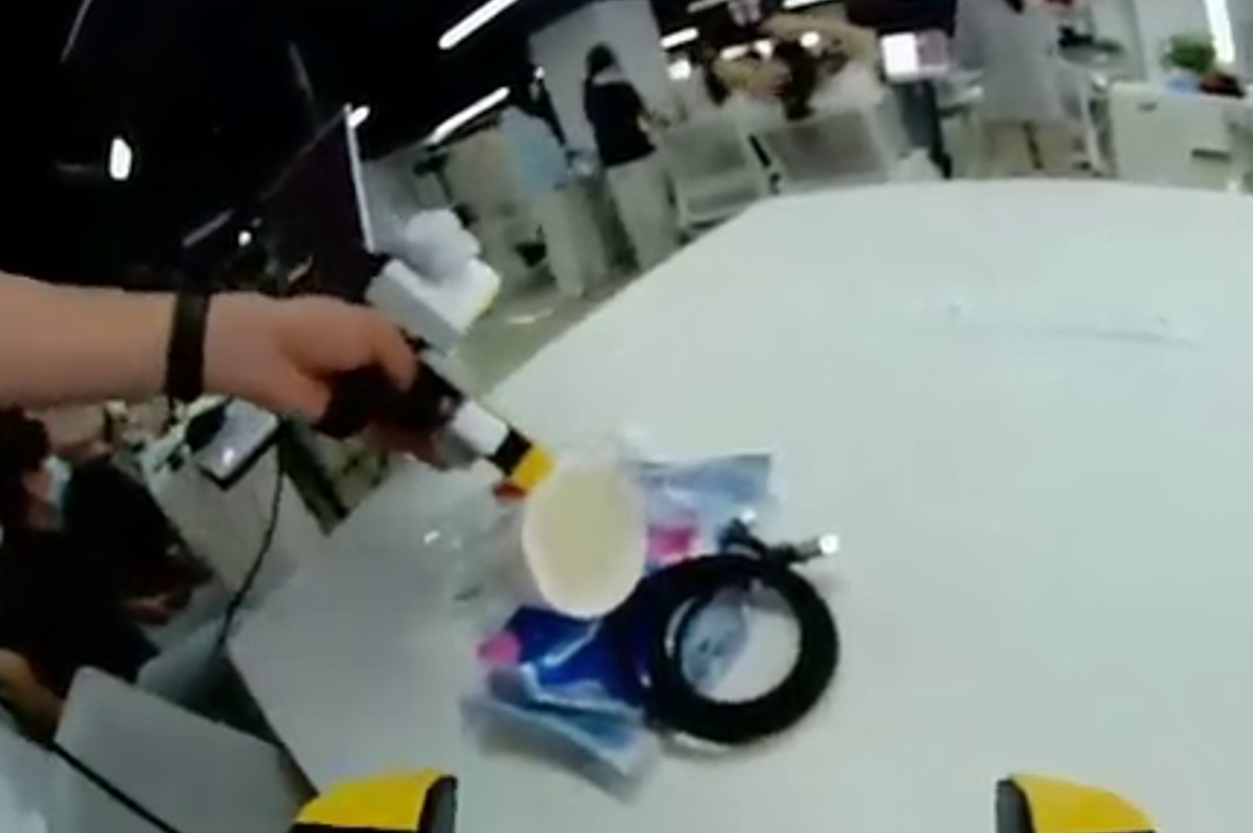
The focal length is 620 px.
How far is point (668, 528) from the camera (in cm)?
37.8
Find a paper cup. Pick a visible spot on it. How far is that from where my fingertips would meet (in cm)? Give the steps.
Where the fingertips would meet: pixel (758, 743), depth: about 12.8 cm
Paper cup: pixel (575, 534), depth: about 28.6 cm
Forward = object depth - fingertip depth = 28.6 - 12.8 = 15.8 cm
Right of the fingertips: about -7.3 cm
Down from the fingertips: about -3.5 cm
Distance = sqrt(forward^2 + right^2 + down^2) = sqrt(15.8^2 + (-7.3)^2 + (-3.5)^2) = 17.8 cm
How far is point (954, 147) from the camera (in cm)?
253.2
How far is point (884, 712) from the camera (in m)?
0.250
